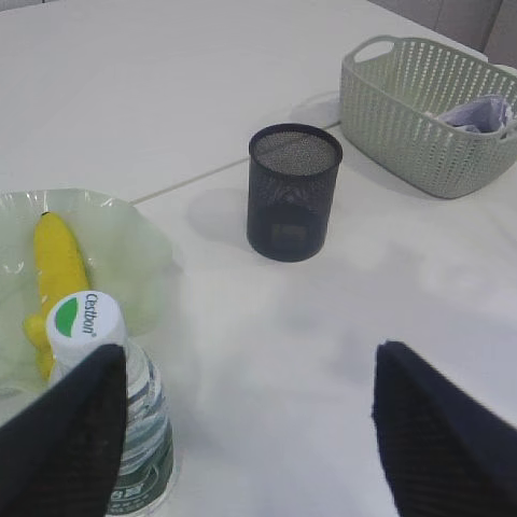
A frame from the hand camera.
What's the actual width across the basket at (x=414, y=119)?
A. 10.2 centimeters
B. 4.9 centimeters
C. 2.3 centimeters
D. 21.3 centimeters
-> D.
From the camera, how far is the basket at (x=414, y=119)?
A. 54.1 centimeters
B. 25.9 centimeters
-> A.
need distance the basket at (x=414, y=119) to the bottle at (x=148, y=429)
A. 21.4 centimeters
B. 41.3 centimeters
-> B.
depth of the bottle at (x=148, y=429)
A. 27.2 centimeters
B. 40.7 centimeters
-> A.
